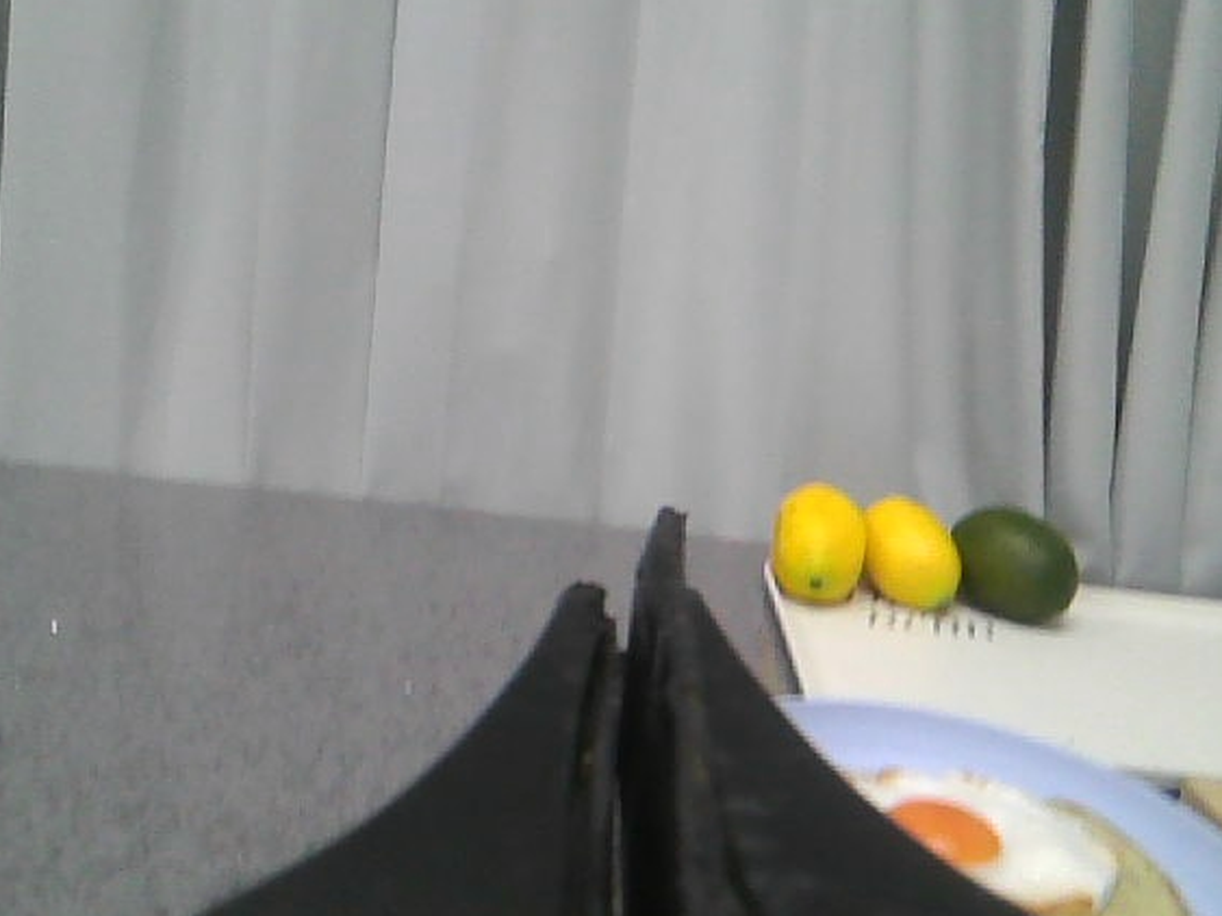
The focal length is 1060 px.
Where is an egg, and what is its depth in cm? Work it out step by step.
Pixel: (966, 838)
Endpoints: (882, 773), (1110, 895)
Span in the image = √((1110 − 882)² + (895 − 773)²) = 259 px
True span ≈ 8.8 cm
Distance from the camera = focal length × true span ÷ span in the image = 1060 × 8.8 ÷ 259 = 36.0 cm
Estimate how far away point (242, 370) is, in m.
0.807
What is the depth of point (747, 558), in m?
0.782
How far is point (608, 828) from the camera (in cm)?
9.0
